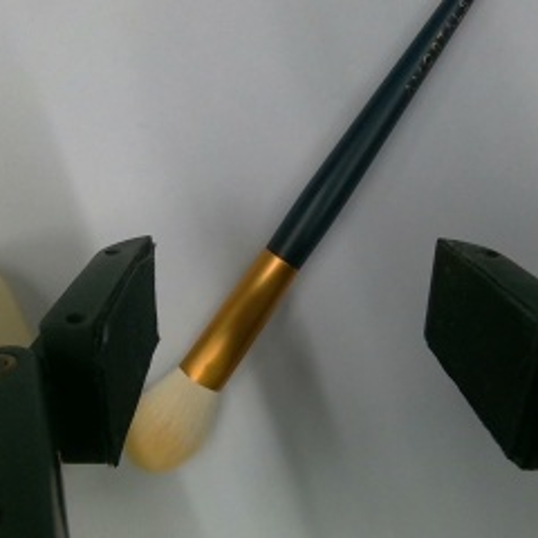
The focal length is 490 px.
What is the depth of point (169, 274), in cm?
15.8
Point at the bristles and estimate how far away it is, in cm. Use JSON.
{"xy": [171, 424], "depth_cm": 14.8}
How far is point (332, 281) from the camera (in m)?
0.154
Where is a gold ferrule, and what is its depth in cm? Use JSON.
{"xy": [238, 321], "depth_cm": 14.7}
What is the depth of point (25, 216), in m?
0.159
